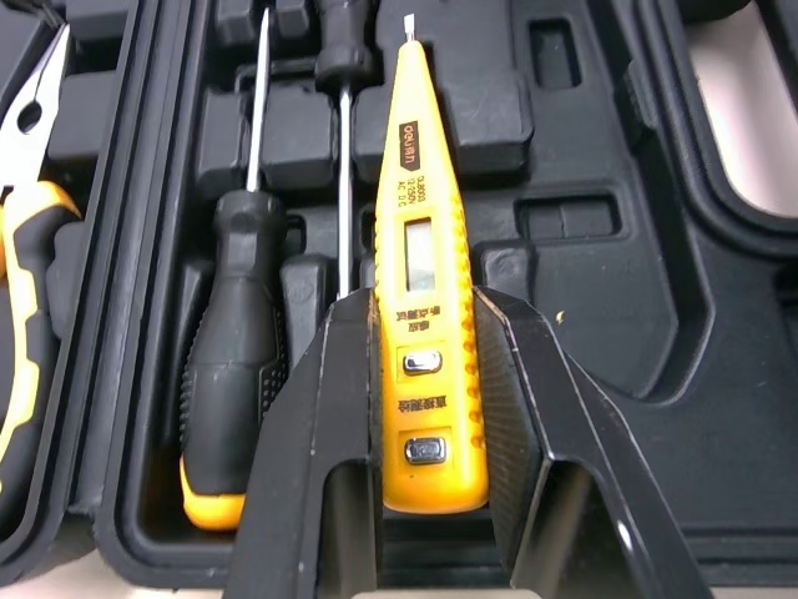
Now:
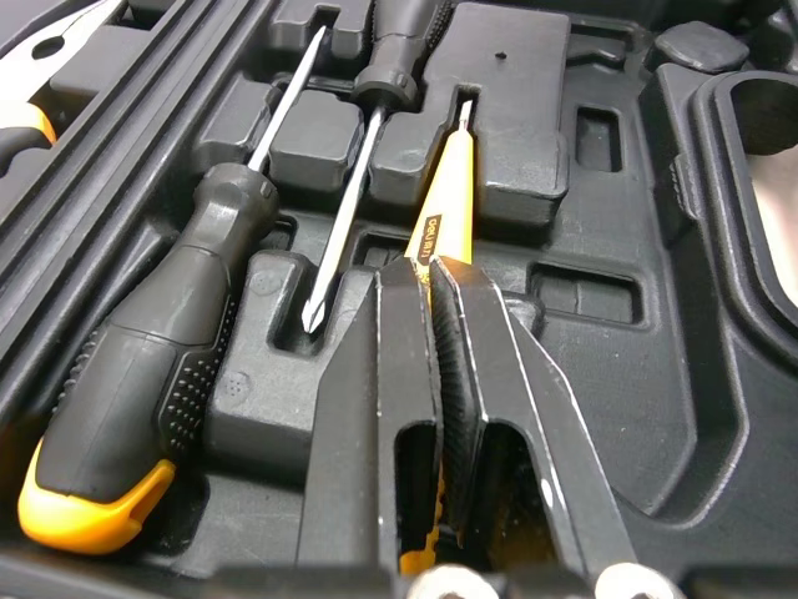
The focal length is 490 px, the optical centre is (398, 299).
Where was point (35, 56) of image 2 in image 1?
[23, 129]
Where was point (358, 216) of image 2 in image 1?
[355, 201]
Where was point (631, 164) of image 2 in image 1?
[589, 73]
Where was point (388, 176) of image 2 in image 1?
[372, 159]
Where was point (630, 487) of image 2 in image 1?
[629, 377]
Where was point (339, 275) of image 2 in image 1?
[356, 261]
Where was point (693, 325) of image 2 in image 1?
[664, 226]
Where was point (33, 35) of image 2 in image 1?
[10, 107]
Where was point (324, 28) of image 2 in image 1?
[267, 10]
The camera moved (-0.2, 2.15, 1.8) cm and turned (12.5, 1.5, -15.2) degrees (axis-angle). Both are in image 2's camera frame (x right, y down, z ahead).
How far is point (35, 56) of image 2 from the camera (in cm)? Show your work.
Match in image 1: (23, 129)
Lens distortion: small
Corrected for the turn = (23, 129) rotated by (-12.5, -1.5, 15.2) degrees = (71, 151)
Shift in y = 151 - 56 = 95 px
Pixels from centre = 151 - 299 = -148 px
Depth = (focal length × move down - pixels from centre × move ahead) / shift = (490 × 2.15 - (-148) × 1.8) / 95 = (1053.5 - (-266.4)) / 95 = 1319.9 / 95 = 13.9 cm
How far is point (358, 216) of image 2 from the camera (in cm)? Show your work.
Match in image 1: (355, 201)
Lens distortion: small
Corrected for the turn = (355, 201) rotated by (-12.5, -1.5, 15.2) degrees = (356, 299)
Shift in y = 299 - 216 = 83 px
Pixels from centre = 299 - 299 = 0 px
Depth = (focal length × move down - pixels from centre × move ahead) / shift = (490 × 2.15 - 0 × 1.8) / 83 = (1053.5 - 0) / 83 = 1053.5 / 83 = 12.7 cm
